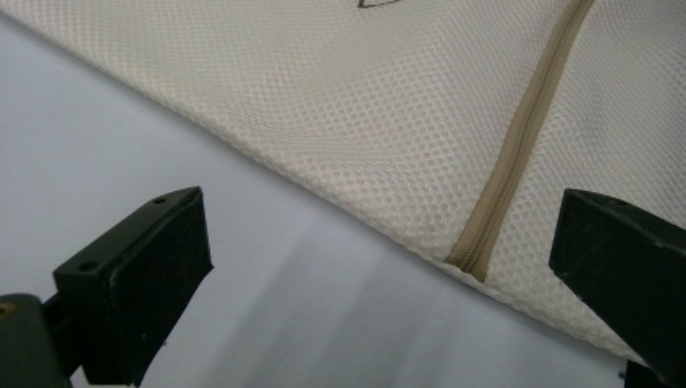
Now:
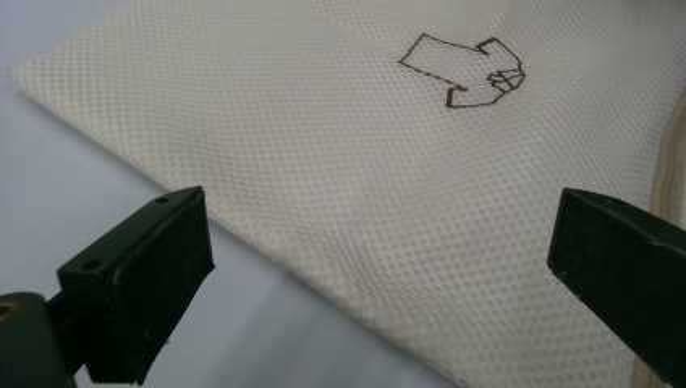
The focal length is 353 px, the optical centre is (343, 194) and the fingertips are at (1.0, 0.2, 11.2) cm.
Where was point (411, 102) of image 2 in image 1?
[327, 2]
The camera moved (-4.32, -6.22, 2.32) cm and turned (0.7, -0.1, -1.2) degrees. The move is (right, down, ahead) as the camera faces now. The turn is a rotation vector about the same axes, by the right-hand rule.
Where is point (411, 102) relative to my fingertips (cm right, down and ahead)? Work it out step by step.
In image 1: (327, 2)
Lens distortion: small
With the camera's turn undone = (327, 2) rotated by (-0.7, 0.1, 1.2) degrees = (332, 7)
Shift in y = 7 − 102 = -95 px
Pixels from centre = 7 − 194 = -187 px
Depth = (focal length × move down − pixels from centre × move ahead) / shift = (353 × (-6.22) − (-187) × 2.32) / (-95) = (-2195.66 − (-433.84)) / (-95) = -1761.82 / (-95) = 18.5 cm
Right of the camera = (x − centre x) × depth / focal length = (411 − 343) × 18.5 / 353 = 3.6 cm
Down from the camera = (y − centre y) × depth / focal length = (102 − 194) × 18.5 / 353 = -4.8 cm
From the fingertips = (right, down, depth) − fingertips = (3.6, -4.8, 18.5) − (1.0, 0.2, 11.2) = (2.6, -5.0, 7.3) cm
Would closing now pinch that exact spot? no
